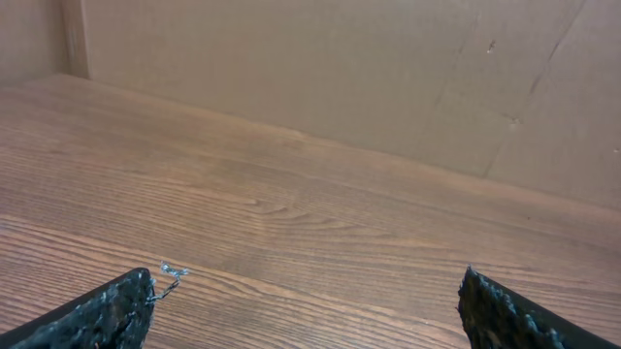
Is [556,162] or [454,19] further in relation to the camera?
[556,162]

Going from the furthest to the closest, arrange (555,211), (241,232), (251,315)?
(555,211) > (241,232) > (251,315)

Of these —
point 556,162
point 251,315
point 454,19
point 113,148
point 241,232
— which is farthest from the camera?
point 556,162

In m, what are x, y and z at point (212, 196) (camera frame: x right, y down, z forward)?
(-0.123, 0.026, 0.394)

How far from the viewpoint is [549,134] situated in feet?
1.90

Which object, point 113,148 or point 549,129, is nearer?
point 113,148

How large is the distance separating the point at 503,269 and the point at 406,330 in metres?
0.18

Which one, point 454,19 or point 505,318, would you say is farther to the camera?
point 454,19

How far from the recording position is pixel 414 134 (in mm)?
607

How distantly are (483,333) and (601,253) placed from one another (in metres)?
0.56

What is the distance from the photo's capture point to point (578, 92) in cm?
53.9

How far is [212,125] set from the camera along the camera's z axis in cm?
57.0

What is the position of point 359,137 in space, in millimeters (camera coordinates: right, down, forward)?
(94, -75, 622)

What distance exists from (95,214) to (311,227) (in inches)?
9.20

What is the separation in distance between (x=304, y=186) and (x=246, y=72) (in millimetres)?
271

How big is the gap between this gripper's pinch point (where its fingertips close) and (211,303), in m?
0.21

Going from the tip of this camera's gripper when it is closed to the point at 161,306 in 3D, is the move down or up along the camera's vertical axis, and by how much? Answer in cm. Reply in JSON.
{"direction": "down", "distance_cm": 7.4}

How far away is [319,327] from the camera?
0.27 metres

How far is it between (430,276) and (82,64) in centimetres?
72.6

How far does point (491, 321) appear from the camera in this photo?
0.264 ft

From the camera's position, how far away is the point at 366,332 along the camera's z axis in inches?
10.86

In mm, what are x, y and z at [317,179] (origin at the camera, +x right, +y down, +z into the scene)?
(9, 7, 481)

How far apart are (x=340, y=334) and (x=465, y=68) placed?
1.597 feet

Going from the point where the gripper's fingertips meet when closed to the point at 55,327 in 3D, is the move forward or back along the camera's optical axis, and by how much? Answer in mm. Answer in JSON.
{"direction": "back", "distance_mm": 36}

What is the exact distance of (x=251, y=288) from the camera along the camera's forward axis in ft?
0.95

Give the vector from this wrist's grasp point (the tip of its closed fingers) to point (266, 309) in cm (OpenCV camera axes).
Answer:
(-3.9, 8.4, 18.0)

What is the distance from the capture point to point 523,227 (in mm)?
491
